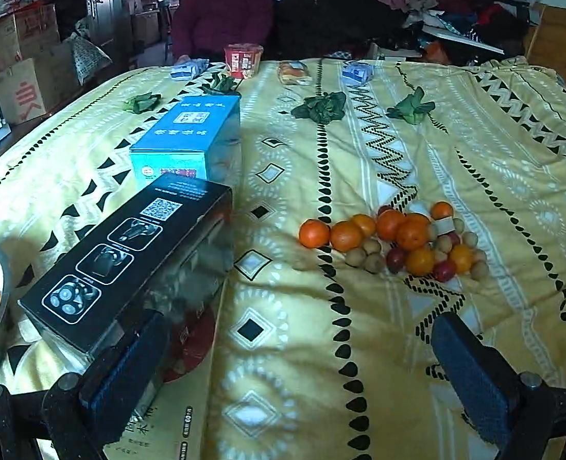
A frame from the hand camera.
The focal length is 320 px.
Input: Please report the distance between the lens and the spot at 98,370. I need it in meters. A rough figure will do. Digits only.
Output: 0.07
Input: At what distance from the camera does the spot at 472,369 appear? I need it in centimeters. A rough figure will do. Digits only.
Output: 7
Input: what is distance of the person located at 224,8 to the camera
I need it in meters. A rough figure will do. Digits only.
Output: 1.27
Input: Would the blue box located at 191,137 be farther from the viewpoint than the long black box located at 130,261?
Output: yes
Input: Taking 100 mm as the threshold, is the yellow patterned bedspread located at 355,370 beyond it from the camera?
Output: yes
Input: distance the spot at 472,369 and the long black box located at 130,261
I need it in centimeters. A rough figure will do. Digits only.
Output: 19
